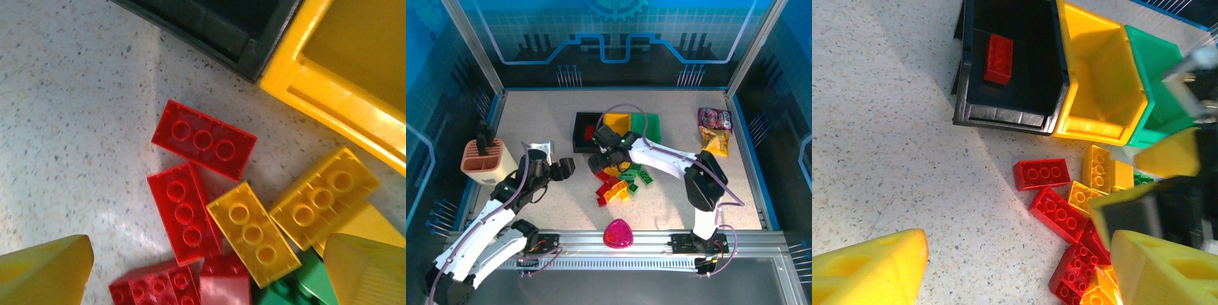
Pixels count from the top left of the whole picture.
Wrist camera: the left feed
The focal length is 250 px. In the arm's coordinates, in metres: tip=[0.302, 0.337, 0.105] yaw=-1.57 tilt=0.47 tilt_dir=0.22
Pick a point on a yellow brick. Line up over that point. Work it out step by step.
Yellow brick: at (252, 233)
Going straight down, the gripper lands at: (218, 206)
Offset right in the picture ~ 0.022 m
Offset up in the picture ~ -0.017 m
Picture right, in the arm's axes = (cos(yaw), sin(yaw)) = (cos(-1.57), sin(-1.57)) = (0.001, -1.000)
Picture up, in the arm's axes = (-sin(yaw), cos(yaw)) = (1.000, 0.001)
Move = offset right * picture right + offset up * picture up = 0.022 * (0.001, -1.000) + (-0.017) * (1.000, 0.001) = (-0.017, -0.022) m
Goal = tip + move = (0.302, 0.337) + (-0.017, -0.022) = (0.285, 0.315) m
Length of the move = sqrt((-0.017)**2 + (-0.022)**2) = 0.028 m
Lined up to begin with (within 0.02 m)? 0.028 >= 0.02, so no
